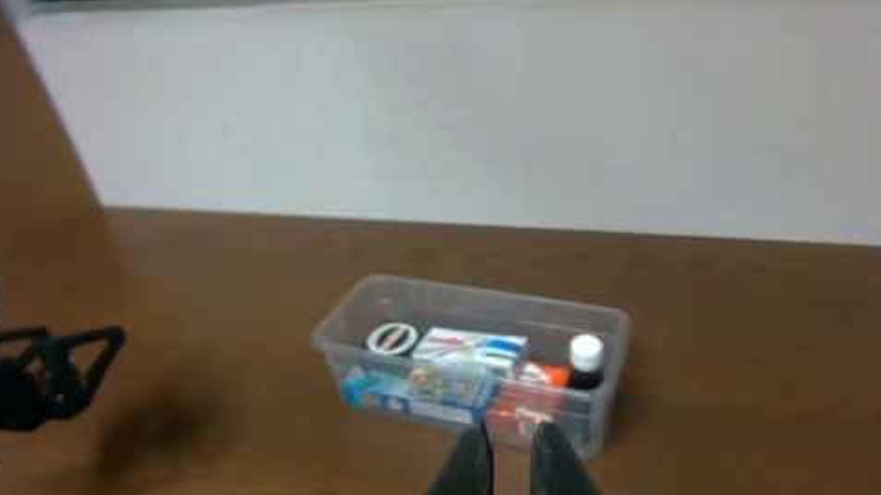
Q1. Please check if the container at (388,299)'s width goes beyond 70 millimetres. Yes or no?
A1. yes

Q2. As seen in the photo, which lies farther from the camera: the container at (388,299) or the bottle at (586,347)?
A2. The farther one is the container.

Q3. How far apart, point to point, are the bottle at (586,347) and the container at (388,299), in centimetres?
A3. 26.7 centimetres

